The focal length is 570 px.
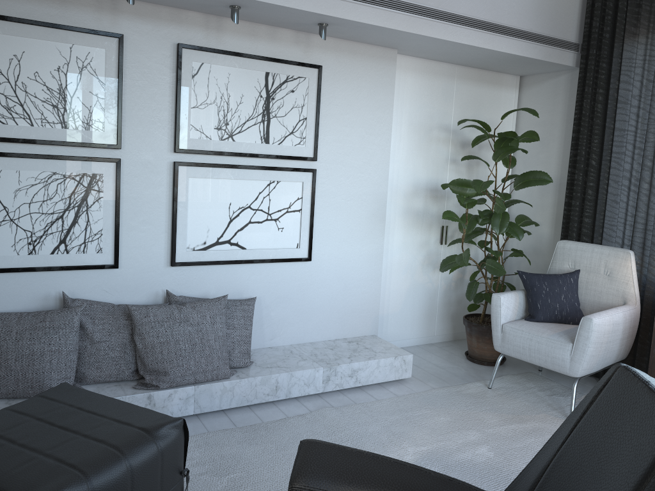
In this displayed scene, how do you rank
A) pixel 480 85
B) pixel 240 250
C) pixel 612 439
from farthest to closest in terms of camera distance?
1. pixel 480 85
2. pixel 240 250
3. pixel 612 439

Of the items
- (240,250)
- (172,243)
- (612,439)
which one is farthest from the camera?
(240,250)

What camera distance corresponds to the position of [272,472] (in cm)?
217

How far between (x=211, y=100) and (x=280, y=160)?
0.49 meters

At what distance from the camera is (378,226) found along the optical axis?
135 inches

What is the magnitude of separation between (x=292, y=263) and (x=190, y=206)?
2.21 feet

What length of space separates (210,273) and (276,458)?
3.40 ft

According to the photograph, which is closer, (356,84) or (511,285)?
(356,84)

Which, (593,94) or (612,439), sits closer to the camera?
(612,439)

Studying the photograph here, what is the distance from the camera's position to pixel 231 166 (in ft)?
9.56

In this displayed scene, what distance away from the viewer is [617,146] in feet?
10.7

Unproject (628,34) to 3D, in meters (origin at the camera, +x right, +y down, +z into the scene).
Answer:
(1.70, -1.06, 3.20)

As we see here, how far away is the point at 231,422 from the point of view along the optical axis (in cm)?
257

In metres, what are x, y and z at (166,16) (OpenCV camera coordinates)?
(-0.76, -0.98, 2.69)

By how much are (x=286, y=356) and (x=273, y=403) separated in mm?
295

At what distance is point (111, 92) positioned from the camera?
2595mm

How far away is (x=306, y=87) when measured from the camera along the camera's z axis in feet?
10.1

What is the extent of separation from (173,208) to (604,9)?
8.97 feet

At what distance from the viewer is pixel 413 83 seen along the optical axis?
357cm

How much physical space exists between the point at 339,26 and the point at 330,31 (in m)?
0.12

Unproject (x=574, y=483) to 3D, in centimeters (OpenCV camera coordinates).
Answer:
(48, 50, 109)

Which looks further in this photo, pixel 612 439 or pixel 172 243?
pixel 172 243

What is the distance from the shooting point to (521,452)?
2.43m
